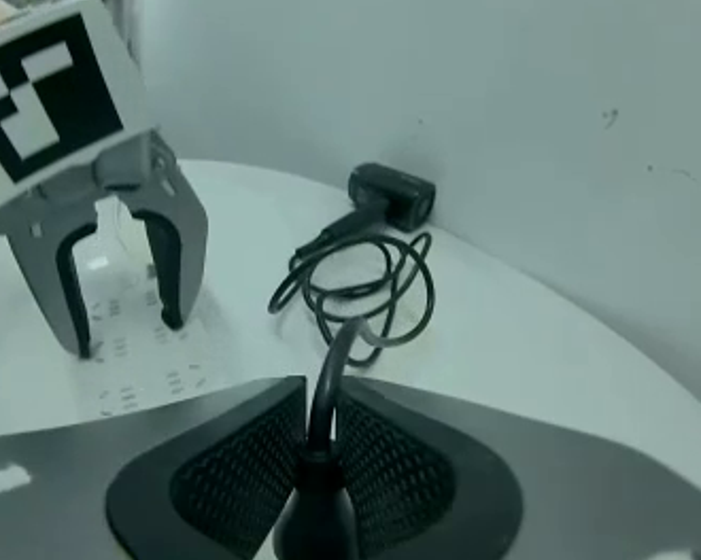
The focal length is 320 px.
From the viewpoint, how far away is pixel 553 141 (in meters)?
0.314

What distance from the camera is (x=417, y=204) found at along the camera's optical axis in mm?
419

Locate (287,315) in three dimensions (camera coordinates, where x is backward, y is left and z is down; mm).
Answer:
(-289, 56, 33)

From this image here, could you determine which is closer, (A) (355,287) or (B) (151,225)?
(B) (151,225)

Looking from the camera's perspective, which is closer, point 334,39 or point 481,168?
point 481,168

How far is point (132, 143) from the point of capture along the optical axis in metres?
0.113

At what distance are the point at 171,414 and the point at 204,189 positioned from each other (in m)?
0.483

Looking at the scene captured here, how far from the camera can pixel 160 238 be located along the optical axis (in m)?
0.191

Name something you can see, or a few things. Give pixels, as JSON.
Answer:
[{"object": "dark plug", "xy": [311, 520]}]

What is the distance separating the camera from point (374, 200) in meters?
0.431

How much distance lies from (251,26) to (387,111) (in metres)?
0.533

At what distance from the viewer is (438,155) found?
433 millimetres

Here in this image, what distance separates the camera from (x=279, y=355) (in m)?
0.251

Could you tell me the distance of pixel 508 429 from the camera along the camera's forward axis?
0.079 meters

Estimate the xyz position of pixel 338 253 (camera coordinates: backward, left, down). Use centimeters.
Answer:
(-38.1, 1.4, -3.1)

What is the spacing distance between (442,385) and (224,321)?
18.8cm

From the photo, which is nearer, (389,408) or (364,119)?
(389,408)

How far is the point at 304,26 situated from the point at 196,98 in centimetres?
77.9
